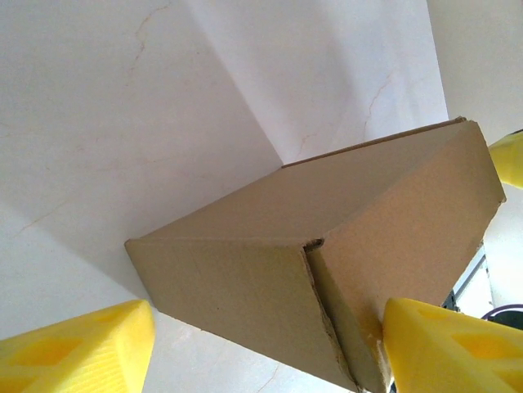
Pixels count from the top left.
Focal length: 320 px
Give the up/down error between the gripper's forward axis and the box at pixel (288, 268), measured in the wrist camera view. (in millimeters) Return JSON. Positive means down. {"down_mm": -12}
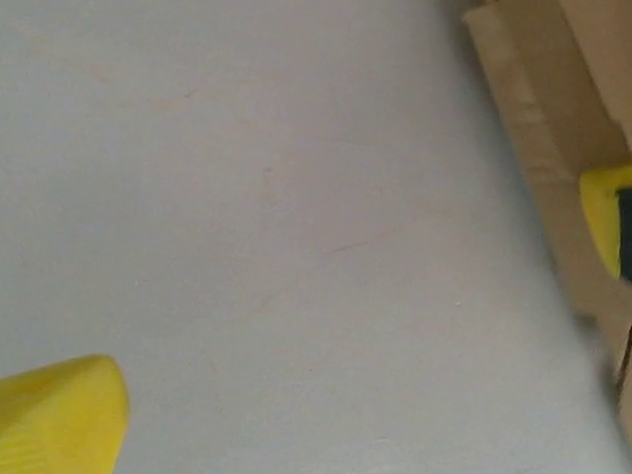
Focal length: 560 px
Give the up/down error between the gripper's forward axis and the box at pixel (627, 34), measured in the wrist camera view. (in millimeters) Return JSON. Positive means down. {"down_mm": -7}
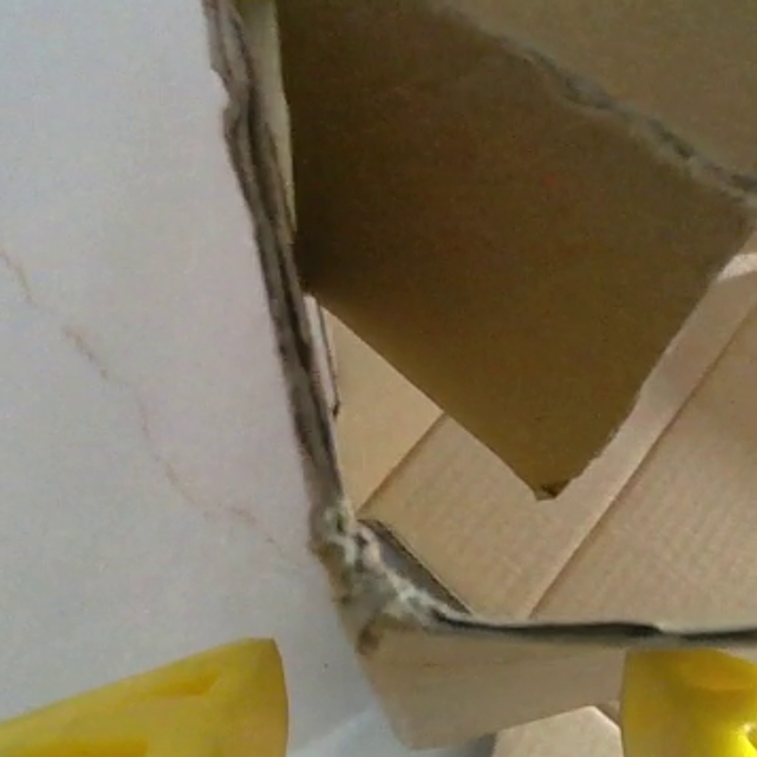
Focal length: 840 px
Give the up/down error between the gripper's forward axis and the paper box at pixel (526, 90), measured in the wrist camera view. (in millimeters) Return JSON. Use signs: + is down. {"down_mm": -64}
